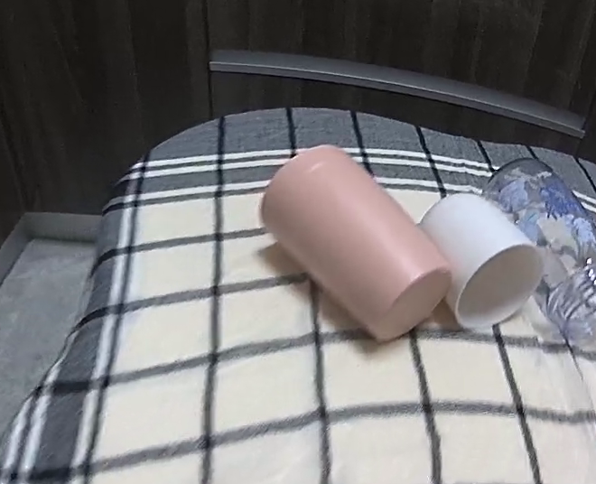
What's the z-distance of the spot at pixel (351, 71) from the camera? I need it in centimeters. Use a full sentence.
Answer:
The distance between the lens and the spot at pixel (351, 71) is 79.7 cm.
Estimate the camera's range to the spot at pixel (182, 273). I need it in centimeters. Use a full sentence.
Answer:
The distance from the camera to the spot at pixel (182, 273) comes out to 34.4 cm.
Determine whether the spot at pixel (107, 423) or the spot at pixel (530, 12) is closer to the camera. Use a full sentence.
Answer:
Between the spot at pixel (107, 423) and the spot at pixel (530, 12), the one more in the foreground is the spot at pixel (107, 423).
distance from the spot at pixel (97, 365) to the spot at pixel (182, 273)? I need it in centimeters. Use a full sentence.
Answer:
Taking depth into account, the spot at pixel (97, 365) and the spot at pixel (182, 273) are 8.6 cm apart.
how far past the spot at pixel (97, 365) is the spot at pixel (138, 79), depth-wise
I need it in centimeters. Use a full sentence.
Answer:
The extra depth of the spot at pixel (138, 79) over the spot at pixel (97, 365) is 54.8 cm.
